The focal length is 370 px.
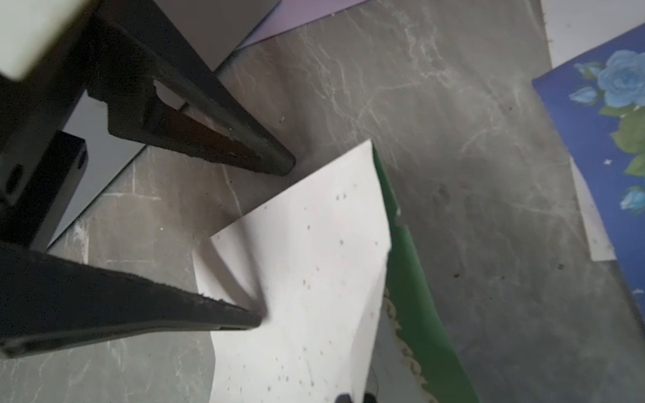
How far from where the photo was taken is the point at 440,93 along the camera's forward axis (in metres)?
0.151

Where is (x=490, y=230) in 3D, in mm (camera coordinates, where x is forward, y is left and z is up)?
(134, -63, -10)

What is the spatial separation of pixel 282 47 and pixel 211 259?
10.3 centimetres

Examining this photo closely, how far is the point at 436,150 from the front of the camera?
0.148m

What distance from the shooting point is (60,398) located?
0.216 m

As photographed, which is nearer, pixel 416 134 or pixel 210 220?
pixel 416 134

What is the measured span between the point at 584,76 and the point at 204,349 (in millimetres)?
191

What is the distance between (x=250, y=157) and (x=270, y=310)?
6.2cm

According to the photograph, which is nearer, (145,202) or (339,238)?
(339,238)

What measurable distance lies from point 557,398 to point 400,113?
113 millimetres

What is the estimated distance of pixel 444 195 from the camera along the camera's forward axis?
144 millimetres

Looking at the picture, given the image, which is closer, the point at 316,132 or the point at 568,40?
the point at 568,40

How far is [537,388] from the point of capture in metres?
0.121

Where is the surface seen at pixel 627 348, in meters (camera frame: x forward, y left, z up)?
(0.111, -0.098, -0.044)

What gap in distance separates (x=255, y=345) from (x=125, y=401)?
0.084 metres

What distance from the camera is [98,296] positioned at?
0.111 meters

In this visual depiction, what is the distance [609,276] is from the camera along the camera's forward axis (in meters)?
0.116

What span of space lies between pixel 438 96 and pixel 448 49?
19mm

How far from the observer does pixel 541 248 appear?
126mm

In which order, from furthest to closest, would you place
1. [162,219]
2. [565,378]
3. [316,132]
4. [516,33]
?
1. [162,219]
2. [316,132]
3. [516,33]
4. [565,378]

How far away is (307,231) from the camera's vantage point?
14.2cm

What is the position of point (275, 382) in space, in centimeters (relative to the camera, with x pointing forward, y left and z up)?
(15.4, 1.8, -6.8)

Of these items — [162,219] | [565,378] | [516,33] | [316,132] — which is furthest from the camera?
[162,219]
